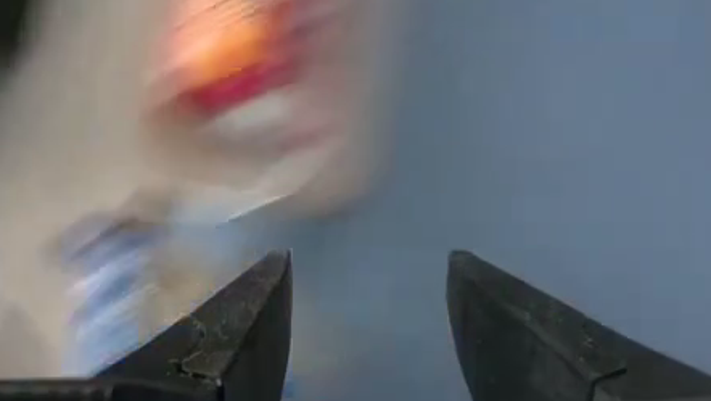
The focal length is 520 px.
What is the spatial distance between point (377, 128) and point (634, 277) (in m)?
0.153

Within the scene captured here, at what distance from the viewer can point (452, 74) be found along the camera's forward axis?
0.295 m

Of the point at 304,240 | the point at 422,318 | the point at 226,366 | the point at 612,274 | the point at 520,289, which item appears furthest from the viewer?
the point at 304,240

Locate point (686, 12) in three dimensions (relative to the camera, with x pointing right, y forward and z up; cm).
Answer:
(15.2, 24.5, 8.7)

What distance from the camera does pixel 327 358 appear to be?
303 mm

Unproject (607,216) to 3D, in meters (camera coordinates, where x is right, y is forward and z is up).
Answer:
(0.116, 0.247, -0.007)

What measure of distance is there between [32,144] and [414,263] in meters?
0.443

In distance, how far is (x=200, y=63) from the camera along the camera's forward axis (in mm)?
285

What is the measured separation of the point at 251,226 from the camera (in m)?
0.344

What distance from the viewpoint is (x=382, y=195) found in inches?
11.92

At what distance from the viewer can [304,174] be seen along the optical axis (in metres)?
0.254

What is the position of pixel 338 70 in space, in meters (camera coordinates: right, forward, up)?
(-0.010, 0.289, 0.073)

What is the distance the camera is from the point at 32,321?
0.477m

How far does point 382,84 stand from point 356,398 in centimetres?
18.1

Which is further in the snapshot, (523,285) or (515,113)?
(515,113)

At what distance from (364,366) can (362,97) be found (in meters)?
0.155

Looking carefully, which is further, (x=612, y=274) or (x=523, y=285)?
(x=612, y=274)

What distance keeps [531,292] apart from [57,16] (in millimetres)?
597

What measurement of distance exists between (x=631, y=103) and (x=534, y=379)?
217 mm

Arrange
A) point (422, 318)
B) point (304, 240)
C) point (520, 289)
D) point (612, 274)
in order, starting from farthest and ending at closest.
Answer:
1. point (304, 240)
2. point (422, 318)
3. point (612, 274)
4. point (520, 289)

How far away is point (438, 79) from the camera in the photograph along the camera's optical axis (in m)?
0.299

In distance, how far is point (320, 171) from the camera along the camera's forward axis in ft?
0.866
